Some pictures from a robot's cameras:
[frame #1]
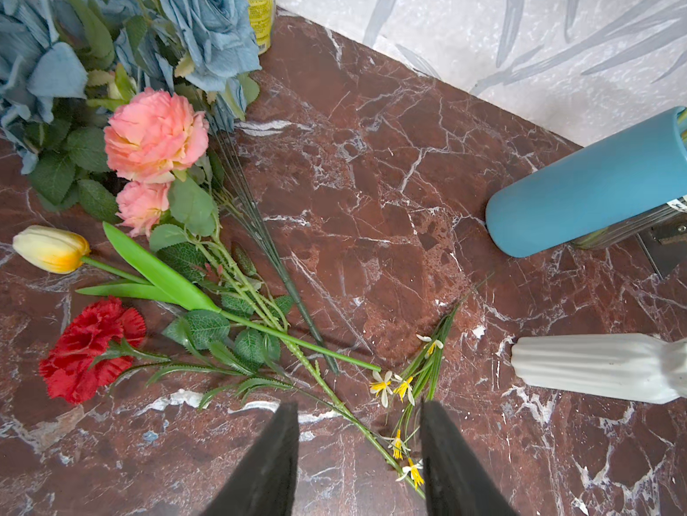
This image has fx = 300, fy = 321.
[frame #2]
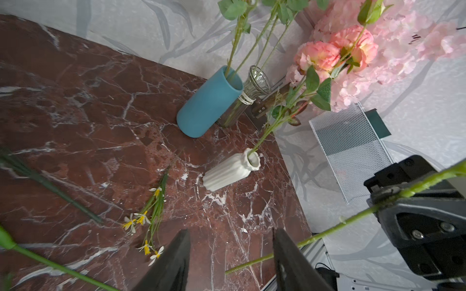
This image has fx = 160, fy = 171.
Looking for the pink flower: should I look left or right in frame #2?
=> right
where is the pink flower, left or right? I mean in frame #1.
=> left
